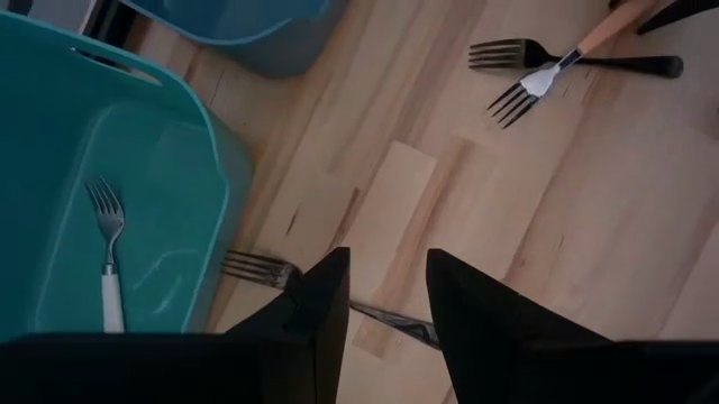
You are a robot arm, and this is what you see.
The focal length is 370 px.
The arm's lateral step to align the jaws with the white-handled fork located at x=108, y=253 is 23.0cm to the left.
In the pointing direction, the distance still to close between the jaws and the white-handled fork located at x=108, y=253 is 18.2cm.
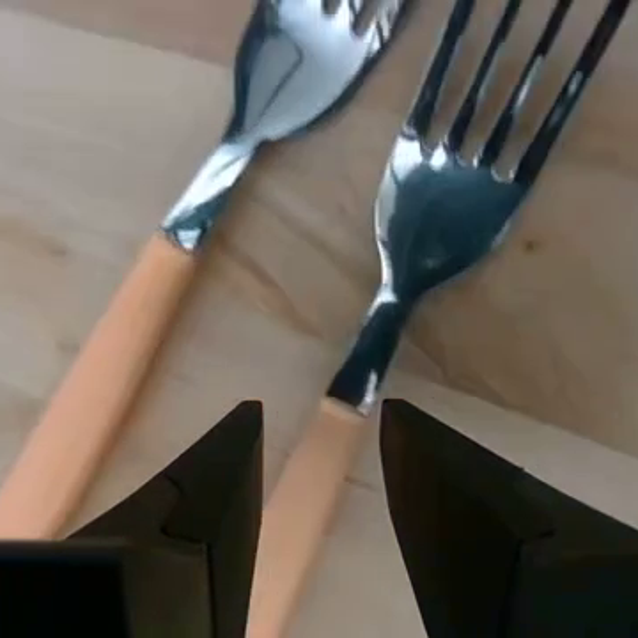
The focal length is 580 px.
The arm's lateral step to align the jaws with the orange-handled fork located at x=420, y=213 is 1.5cm to the right.
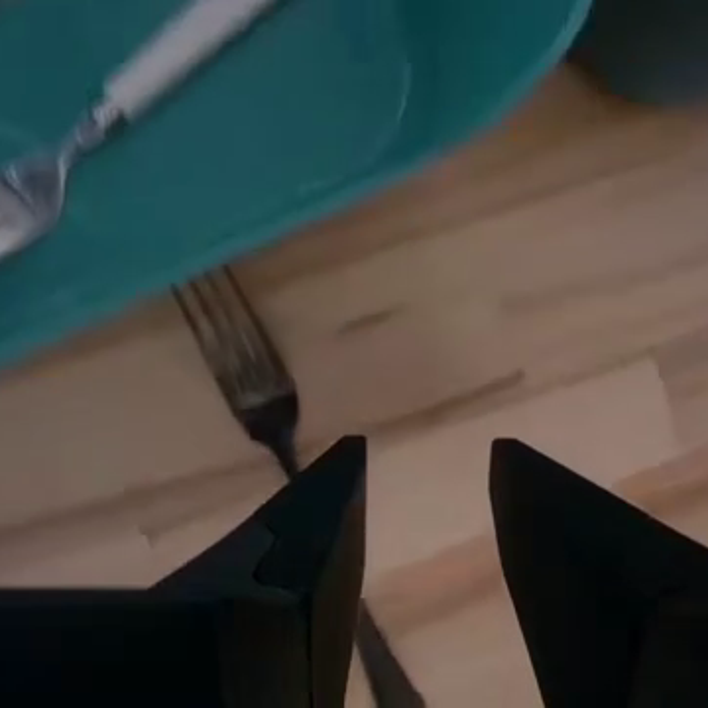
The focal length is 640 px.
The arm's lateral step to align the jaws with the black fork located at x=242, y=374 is 5.9cm to the left.
